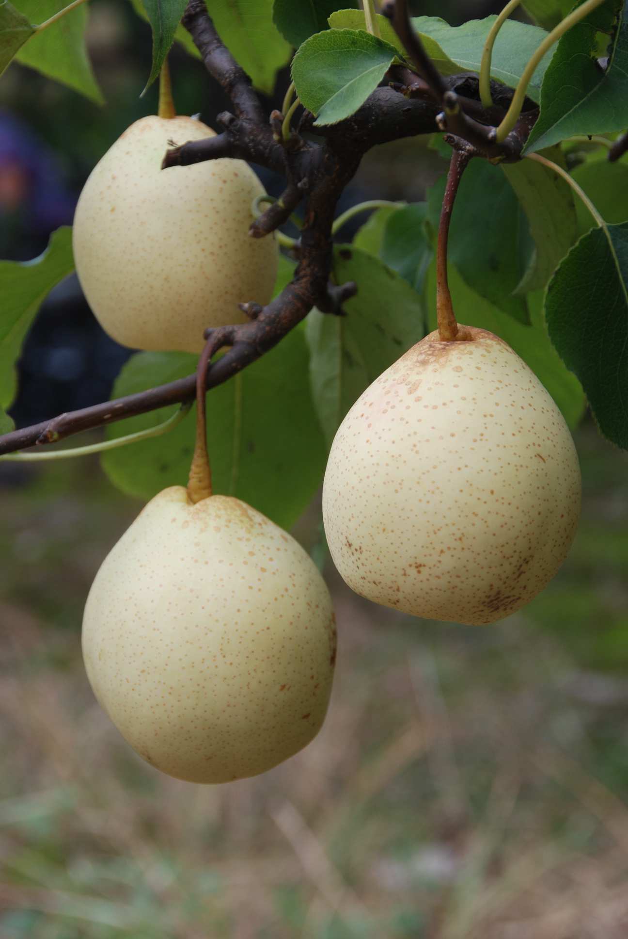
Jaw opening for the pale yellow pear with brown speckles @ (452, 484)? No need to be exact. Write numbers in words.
Eight centimetres.
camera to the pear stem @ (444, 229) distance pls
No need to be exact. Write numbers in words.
Forty-two centimetres.
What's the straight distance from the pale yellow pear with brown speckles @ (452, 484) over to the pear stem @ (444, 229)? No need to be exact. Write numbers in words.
Seven centimetres.
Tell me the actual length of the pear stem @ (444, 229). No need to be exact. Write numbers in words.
Five centimetres.
